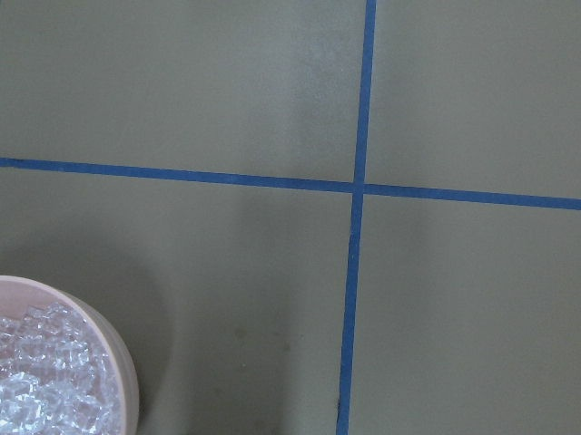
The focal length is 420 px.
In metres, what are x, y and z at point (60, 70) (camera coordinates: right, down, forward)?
(-0.239, -0.151, 0.433)

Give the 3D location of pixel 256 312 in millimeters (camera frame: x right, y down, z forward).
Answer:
(-32, 87, 379)

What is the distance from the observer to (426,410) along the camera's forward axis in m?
0.357

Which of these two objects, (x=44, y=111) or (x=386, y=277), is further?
(x=44, y=111)

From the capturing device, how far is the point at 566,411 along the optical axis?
351 mm

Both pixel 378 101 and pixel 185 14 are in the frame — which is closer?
pixel 378 101

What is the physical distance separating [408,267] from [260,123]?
0.196m

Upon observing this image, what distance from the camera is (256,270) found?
0.386m

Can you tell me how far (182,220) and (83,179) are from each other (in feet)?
0.358

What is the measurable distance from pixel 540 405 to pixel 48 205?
0.481 metres

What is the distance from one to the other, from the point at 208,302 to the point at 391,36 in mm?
316

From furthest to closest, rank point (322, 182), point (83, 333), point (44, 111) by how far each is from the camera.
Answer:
point (44, 111), point (322, 182), point (83, 333)

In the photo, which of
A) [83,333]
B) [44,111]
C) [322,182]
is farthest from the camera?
[44,111]

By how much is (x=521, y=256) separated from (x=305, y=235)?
195mm

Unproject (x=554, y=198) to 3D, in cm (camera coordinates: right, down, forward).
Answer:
(24.1, -1.6, 38.4)

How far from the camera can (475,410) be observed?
13.97 inches

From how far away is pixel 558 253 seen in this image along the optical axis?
0.375 m

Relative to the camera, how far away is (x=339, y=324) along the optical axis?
0.373 meters

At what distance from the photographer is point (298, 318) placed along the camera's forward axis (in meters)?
0.376

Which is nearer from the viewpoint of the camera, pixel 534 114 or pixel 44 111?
pixel 534 114

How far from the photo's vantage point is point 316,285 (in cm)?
38.0

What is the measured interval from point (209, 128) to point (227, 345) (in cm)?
20.8

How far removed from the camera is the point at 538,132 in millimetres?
397
